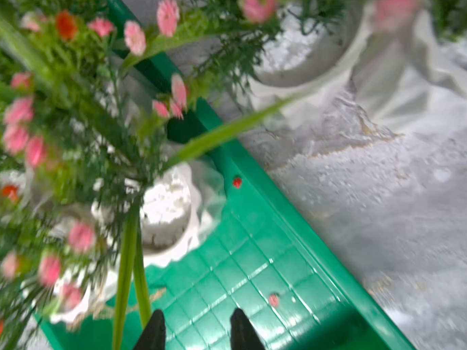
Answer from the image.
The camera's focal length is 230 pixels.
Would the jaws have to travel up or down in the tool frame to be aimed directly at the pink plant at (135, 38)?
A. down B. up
B
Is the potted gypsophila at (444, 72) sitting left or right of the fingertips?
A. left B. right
B
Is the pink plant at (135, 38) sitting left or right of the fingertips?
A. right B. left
B
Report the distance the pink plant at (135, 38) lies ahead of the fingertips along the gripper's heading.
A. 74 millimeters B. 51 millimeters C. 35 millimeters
C
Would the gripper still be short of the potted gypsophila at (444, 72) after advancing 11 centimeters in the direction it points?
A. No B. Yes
A
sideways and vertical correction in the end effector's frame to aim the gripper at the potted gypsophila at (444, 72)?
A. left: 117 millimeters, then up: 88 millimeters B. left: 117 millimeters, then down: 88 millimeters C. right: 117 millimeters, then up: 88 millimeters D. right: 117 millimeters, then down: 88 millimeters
C
